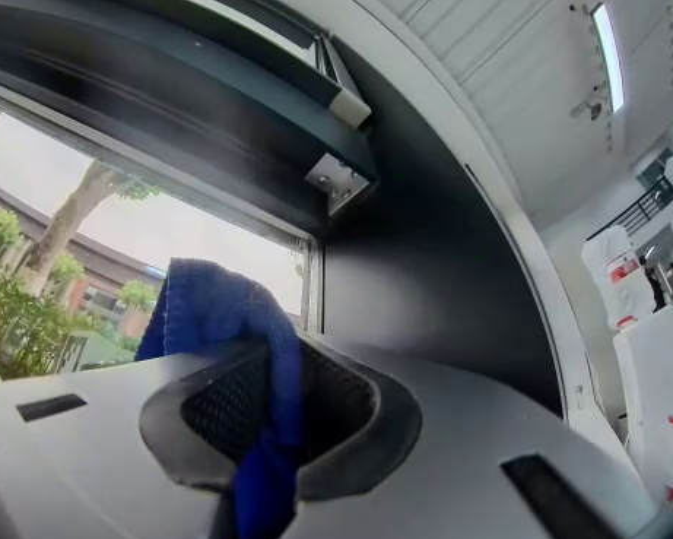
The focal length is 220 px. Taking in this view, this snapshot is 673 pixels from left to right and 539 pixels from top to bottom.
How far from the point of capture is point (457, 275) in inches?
3.68

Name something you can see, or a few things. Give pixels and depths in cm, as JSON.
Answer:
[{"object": "cloth", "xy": [281, 387], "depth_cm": 9.7}]

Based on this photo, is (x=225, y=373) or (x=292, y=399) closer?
(x=225, y=373)

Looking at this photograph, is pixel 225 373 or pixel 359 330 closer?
pixel 225 373

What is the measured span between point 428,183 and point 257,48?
14.9 centimetres

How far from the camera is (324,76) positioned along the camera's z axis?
129 millimetres

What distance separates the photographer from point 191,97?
0.096m

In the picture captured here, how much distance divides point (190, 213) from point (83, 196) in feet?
0.270

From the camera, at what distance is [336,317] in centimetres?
14.2

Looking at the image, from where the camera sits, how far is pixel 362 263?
13.9 centimetres

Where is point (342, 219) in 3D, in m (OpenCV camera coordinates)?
(0.005, -0.037, 0.165)

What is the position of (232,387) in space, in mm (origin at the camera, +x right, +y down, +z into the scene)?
(-35, 45, 72)

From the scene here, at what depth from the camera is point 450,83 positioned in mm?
1357

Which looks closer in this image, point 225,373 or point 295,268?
point 225,373

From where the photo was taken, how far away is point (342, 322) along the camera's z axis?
0.451 feet

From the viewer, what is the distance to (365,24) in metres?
0.888

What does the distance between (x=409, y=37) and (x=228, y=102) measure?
1.860 metres

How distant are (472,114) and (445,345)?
93.02 inches
